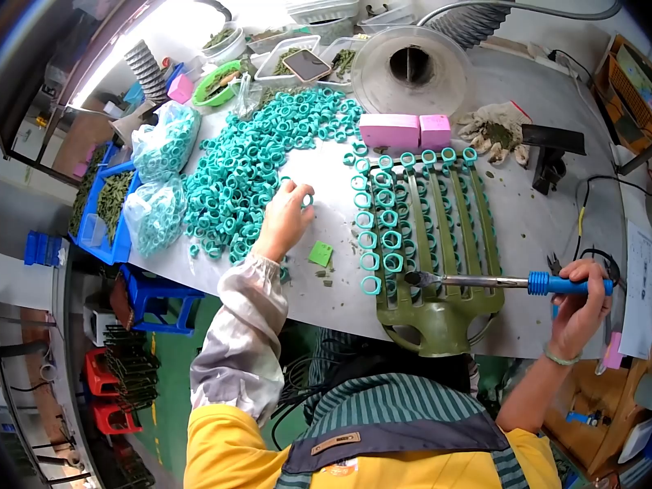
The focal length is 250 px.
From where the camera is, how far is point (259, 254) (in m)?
0.353

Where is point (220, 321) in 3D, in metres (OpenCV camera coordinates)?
(-0.152, 0.108, 0.325)

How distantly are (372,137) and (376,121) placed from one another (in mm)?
41

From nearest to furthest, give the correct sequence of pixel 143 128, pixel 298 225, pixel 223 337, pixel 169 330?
1. pixel 223 337
2. pixel 298 225
3. pixel 143 128
4. pixel 169 330

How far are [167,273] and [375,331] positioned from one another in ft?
1.820

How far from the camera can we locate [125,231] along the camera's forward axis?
660 mm

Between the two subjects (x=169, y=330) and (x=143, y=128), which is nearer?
(x=143, y=128)

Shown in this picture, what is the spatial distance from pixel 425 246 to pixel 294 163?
331mm

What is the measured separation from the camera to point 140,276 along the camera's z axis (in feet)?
3.422

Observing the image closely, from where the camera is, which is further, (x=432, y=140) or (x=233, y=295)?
(x=432, y=140)

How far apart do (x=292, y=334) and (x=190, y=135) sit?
0.952m

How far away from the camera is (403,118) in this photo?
15.59 inches

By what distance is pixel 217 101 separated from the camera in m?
0.659

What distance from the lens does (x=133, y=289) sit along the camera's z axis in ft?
3.324

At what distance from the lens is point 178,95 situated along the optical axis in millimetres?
727

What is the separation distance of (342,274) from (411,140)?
0.286 meters

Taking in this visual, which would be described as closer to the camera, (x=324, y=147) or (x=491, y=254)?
(x=491, y=254)

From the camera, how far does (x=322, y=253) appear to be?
45.6 cm

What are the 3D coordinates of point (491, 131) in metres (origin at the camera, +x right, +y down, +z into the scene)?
(0.341, -0.242, 0.400)

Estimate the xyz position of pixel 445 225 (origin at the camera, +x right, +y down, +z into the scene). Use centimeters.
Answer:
(18.7, -3.1, 36.2)

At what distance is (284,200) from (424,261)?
23.6 cm

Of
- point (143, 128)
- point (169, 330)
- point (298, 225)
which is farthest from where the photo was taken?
point (169, 330)

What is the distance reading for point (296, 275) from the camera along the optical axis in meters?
0.462
